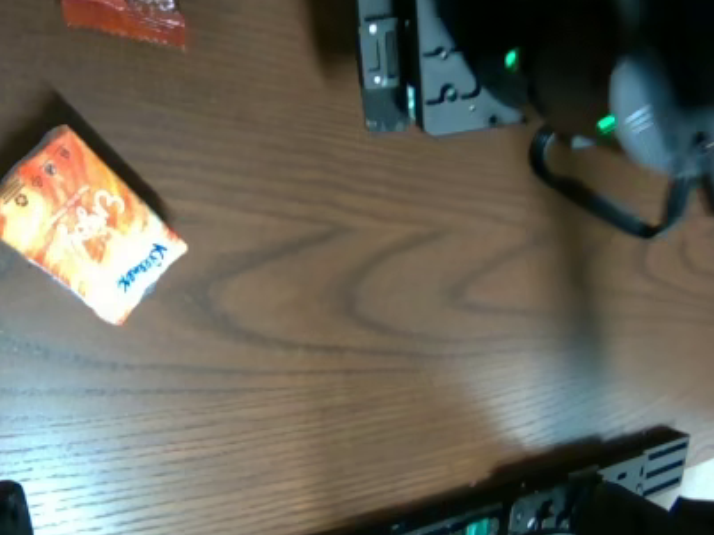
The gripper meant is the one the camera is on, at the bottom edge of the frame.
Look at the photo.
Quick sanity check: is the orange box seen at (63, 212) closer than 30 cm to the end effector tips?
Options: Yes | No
Yes

